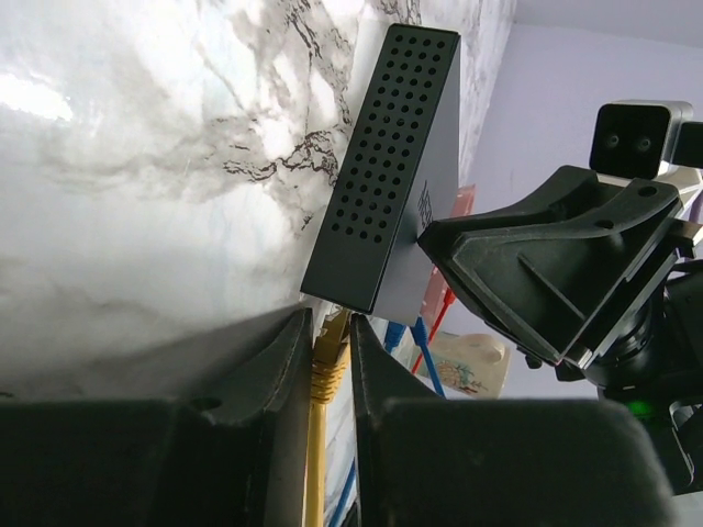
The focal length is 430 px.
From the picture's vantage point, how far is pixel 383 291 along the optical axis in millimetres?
143

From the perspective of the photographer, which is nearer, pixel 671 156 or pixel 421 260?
pixel 421 260

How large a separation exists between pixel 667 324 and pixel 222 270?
0.909 ft

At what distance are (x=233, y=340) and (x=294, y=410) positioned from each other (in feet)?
0.12

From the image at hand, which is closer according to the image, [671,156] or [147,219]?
[147,219]

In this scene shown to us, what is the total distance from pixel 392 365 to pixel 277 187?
0.168ft

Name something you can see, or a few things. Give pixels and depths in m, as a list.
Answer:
- yellow plug (328, 362): 0.146 m

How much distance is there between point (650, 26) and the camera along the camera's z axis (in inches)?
25.12

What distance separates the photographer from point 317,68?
0.11 m

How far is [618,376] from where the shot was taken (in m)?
0.27

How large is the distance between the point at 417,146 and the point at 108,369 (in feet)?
0.36

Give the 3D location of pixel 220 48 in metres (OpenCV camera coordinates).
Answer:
(-0.023, -0.038, 0.074)

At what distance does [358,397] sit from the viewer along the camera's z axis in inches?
3.03

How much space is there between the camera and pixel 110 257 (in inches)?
2.53

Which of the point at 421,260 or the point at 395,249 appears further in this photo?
the point at 421,260

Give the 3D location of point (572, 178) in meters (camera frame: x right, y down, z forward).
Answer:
(0.121, -0.050, 0.238)

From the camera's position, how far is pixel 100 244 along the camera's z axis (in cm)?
6.2

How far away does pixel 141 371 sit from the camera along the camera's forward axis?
7.8 centimetres
